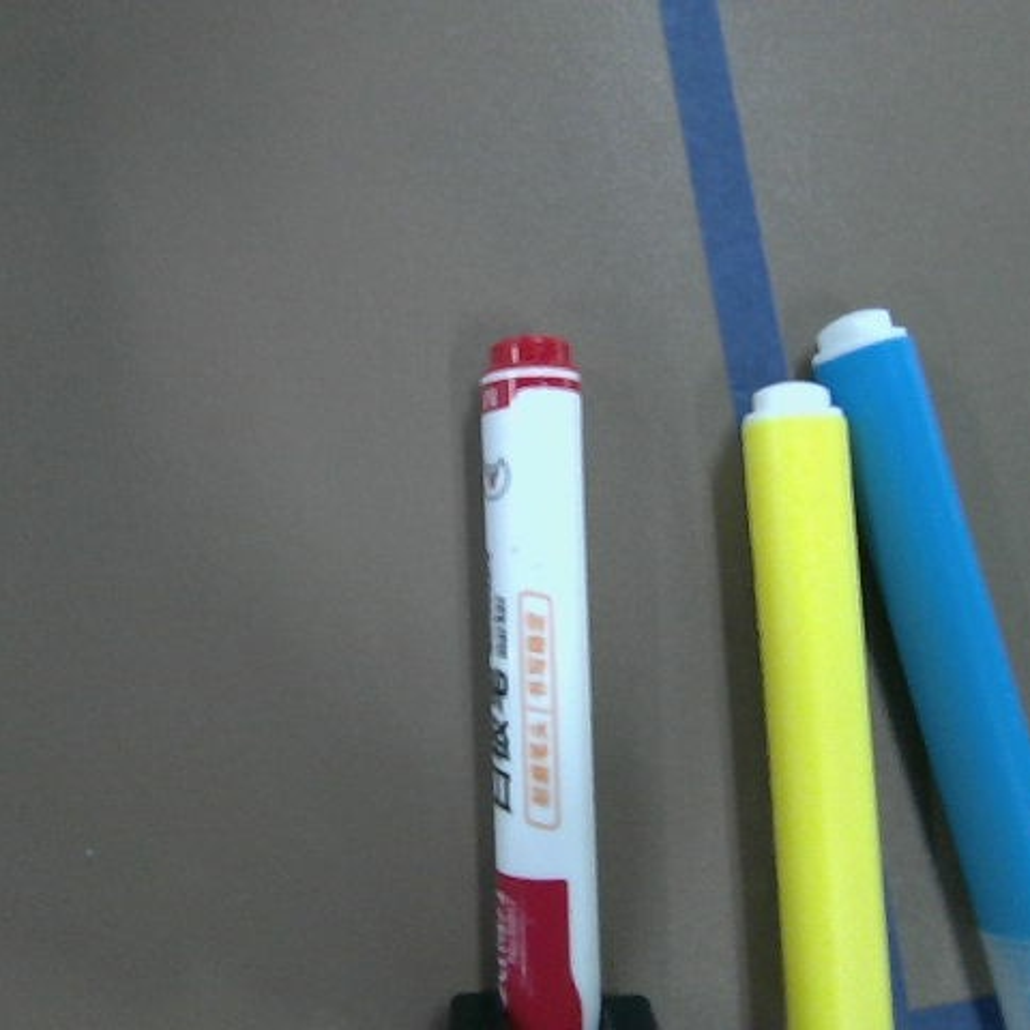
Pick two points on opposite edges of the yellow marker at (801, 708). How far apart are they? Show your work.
Real span ≈ 1.4 cm
Edge pixels: (766, 711), (866, 703)
Span in the image = √((866 - 766)² + (711 - 703)²) = 100 px
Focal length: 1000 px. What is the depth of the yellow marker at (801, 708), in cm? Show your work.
Depth = focal length · real span / span in the image = 1000 · 1.4 / 100 = 14.0 cm
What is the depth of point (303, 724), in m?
0.154
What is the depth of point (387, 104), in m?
0.163
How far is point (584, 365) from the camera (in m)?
0.161
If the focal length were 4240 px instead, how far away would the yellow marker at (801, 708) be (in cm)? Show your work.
Depth = focal length · real span / span in the image = 4240 · 1.4 / 100 = 59.4 cm
